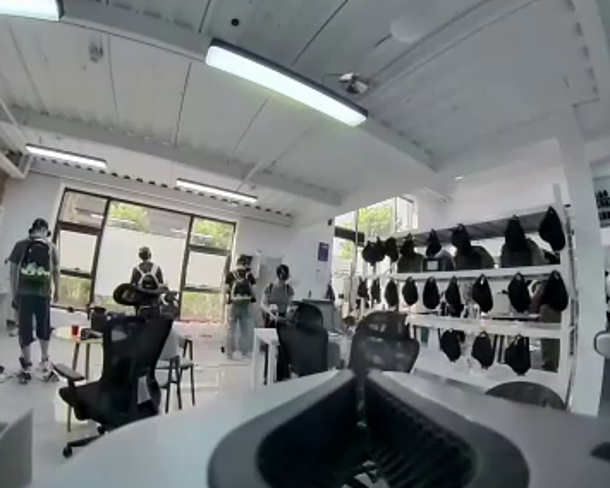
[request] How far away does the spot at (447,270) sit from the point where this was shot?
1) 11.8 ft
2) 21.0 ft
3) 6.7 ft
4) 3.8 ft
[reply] 3
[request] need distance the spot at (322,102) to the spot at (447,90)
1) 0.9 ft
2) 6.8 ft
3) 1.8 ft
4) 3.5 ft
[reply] 4
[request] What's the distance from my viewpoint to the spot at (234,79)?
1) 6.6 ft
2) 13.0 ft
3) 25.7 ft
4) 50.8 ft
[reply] 1
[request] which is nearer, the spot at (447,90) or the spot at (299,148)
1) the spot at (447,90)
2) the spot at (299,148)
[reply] 1
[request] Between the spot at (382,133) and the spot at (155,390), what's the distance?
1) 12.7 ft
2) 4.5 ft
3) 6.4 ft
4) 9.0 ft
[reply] 4
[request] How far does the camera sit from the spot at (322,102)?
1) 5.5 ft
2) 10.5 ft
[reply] 1
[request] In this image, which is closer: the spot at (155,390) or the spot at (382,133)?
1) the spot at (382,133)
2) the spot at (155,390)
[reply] 2
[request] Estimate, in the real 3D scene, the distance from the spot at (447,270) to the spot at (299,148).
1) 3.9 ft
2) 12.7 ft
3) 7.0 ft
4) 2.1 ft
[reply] 3
